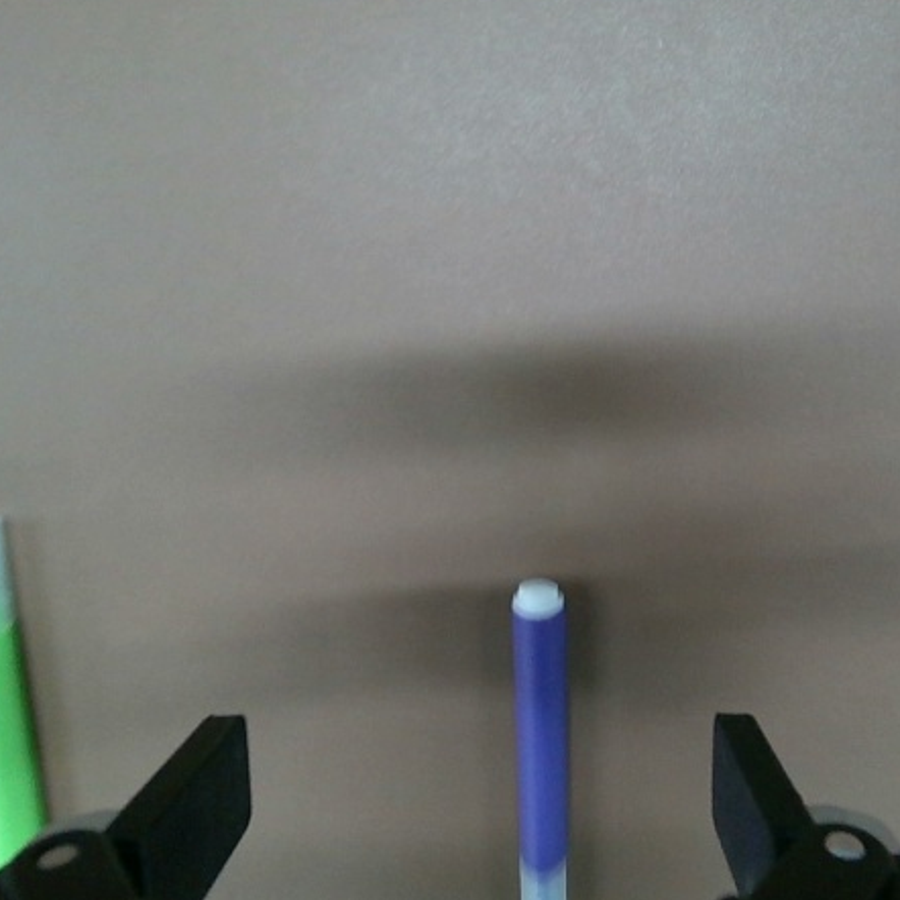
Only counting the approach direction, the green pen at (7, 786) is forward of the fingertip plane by 9.1 centimeters.
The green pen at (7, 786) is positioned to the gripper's left.
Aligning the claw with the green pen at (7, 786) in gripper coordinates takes 16.5 centimeters to the left and 6.3 centimeters down.
